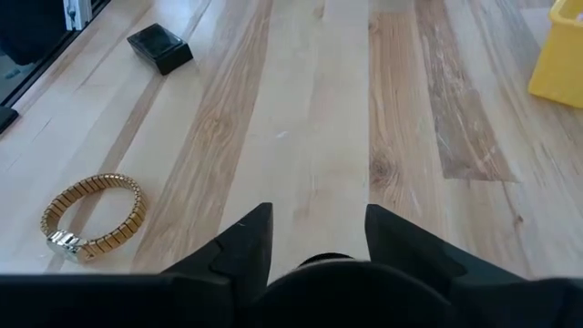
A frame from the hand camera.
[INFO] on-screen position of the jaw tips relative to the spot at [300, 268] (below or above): Above
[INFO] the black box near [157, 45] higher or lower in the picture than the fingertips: Higher
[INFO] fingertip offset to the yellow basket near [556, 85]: Right 6.2 in / up 1.5 in / forward 3.9 in
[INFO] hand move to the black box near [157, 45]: Left 5.3 in / up 2.6 in / forward 7.7 in
